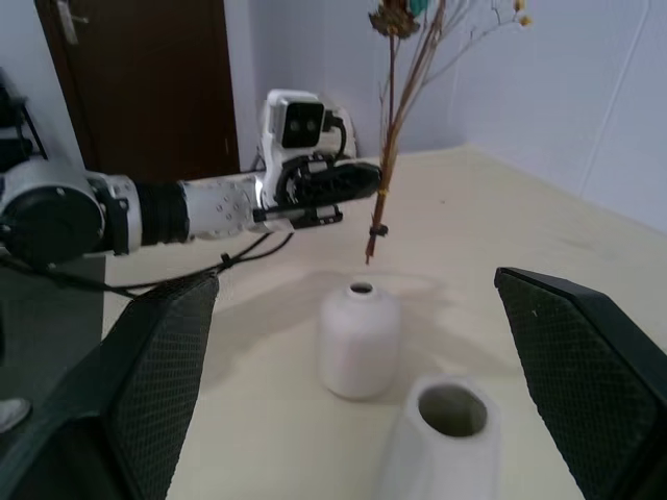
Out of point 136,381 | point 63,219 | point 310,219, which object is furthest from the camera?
point 310,219

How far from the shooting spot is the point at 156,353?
67 mm

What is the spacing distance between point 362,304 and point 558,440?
0.249 metres

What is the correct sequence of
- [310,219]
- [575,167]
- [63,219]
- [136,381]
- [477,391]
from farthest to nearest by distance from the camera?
1. [575,167]
2. [310,219]
3. [63,219]
4. [477,391]
5. [136,381]

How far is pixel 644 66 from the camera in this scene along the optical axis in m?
0.641

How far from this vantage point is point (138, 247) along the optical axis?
1.116 ft

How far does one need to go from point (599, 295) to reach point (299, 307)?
39.5cm

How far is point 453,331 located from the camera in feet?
1.416

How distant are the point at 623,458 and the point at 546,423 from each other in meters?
0.019

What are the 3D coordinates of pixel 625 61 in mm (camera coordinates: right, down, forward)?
(486, -304, 664)

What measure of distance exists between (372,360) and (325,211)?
5.07 inches

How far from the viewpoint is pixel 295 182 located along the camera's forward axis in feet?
1.128

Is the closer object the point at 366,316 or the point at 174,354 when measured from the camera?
the point at 174,354

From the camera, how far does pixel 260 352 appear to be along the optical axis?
398 millimetres

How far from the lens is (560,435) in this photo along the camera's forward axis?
0.249 ft

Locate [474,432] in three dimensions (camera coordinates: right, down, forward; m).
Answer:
(0.067, 0.086, 0.188)

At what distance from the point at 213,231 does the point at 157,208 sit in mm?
55

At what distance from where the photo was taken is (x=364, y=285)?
1.140ft

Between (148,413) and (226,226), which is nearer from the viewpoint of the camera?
(148,413)

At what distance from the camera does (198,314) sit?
0.285 feet

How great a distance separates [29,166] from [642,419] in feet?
1.171

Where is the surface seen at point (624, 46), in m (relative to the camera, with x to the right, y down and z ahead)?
(0.481, -0.328, 0.661)

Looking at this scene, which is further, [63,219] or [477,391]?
[63,219]
